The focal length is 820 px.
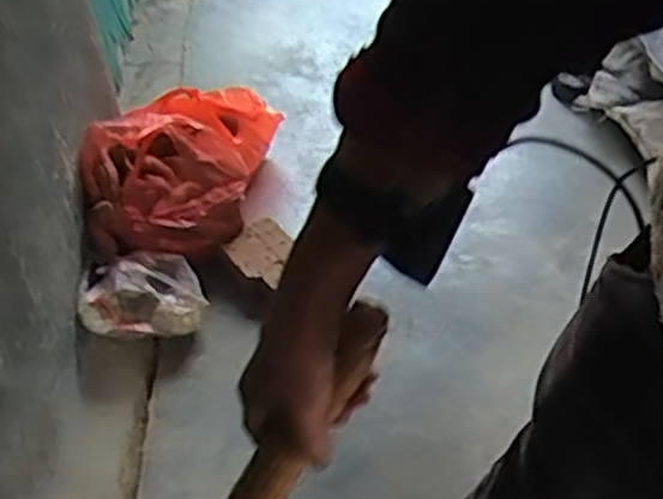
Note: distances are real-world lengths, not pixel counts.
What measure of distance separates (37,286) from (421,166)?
2.699ft

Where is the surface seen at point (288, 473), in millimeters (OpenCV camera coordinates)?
(-29, 151, 560)

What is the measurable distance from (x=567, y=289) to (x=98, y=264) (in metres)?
0.785

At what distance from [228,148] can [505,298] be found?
544 mm

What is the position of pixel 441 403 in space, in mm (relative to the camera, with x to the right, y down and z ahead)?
(174, 242, 1289)

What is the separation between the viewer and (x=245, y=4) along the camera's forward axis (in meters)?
2.029

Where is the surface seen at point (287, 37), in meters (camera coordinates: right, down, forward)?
(-0.104, -0.499, 1.929)

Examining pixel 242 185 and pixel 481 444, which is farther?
pixel 242 185

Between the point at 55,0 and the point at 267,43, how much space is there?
73.3 centimetres

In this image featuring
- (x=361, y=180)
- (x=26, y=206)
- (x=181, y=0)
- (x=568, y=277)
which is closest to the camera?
(x=361, y=180)

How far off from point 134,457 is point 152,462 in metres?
0.032

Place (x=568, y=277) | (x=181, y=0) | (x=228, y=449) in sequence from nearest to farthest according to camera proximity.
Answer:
(x=228, y=449) → (x=568, y=277) → (x=181, y=0)

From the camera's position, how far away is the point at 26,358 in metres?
1.054

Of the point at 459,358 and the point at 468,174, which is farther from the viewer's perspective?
the point at 459,358

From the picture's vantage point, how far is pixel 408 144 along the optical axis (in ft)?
1.467

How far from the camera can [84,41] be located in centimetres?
137.6

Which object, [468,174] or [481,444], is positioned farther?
[481,444]

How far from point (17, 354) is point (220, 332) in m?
0.381

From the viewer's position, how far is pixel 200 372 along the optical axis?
132.1 cm

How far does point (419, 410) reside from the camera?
128.5 centimetres

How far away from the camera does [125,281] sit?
4.327 feet

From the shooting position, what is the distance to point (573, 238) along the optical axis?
1482 mm

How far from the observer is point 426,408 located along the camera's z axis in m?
1.285
